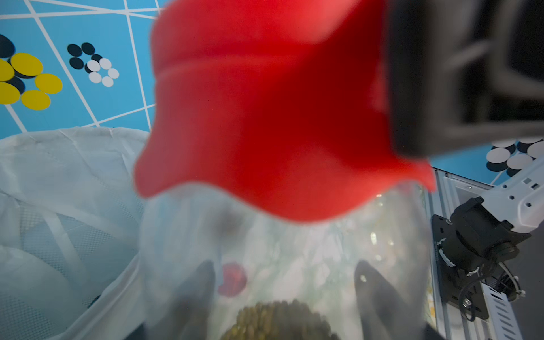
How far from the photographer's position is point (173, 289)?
0.099m

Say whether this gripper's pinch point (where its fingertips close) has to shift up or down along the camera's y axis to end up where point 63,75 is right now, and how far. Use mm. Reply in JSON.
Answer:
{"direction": "up", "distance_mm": 198}

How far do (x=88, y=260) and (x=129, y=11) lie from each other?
0.455 meters

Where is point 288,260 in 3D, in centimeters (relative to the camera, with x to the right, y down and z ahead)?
(0.3, 4.2, 8.4)

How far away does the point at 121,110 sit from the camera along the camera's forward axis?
460 millimetres

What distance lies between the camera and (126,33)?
41.2cm

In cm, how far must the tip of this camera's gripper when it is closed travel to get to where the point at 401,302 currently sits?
38.2

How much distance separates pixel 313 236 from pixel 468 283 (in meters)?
0.464

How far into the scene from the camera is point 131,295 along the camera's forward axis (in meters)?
0.112

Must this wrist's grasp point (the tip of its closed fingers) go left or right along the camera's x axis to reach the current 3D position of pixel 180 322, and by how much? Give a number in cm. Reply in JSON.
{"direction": "left", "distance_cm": 3.6}

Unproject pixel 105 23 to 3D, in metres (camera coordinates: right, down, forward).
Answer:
(-0.352, -0.253, 0.378)

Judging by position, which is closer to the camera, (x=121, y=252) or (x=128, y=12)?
(x=121, y=252)

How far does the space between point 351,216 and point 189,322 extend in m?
0.083

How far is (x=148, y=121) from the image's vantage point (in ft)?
1.724

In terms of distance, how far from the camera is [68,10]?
0.332 metres

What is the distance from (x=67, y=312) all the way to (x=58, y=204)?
6.03 inches

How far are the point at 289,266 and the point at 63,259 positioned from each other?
1.161ft

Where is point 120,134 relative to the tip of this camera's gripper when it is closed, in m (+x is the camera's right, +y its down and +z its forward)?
(-0.187, -0.078, 0.124)

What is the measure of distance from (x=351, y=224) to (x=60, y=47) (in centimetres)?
54.3

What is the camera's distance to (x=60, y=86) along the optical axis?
0.359m

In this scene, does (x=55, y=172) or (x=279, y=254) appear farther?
(x=55, y=172)

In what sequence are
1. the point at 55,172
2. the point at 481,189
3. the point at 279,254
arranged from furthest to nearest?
1. the point at 481,189
2. the point at 55,172
3. the point at 279,254

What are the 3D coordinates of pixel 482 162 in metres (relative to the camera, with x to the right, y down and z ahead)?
(0.633, 0.009, 0.598)

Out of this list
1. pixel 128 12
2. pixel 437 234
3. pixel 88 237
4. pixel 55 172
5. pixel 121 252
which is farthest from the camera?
pixel 437 234

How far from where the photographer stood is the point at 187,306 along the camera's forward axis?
7.1 cm

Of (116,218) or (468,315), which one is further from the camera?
(468,315)

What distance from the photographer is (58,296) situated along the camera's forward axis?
0.840 ft
